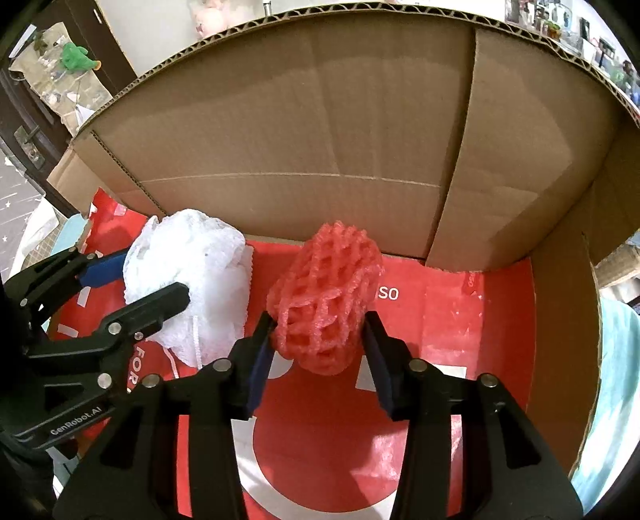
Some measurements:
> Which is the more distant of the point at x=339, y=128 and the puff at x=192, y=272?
the puff at x=192, y=272
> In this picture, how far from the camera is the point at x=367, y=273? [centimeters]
10.6 centimeters
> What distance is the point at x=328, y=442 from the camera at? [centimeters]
11.6 centimeters
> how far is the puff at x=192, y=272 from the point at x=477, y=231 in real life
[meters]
0.152 meters
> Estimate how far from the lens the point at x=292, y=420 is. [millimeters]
126 millimeters
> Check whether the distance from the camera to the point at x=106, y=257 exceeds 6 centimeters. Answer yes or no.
yes
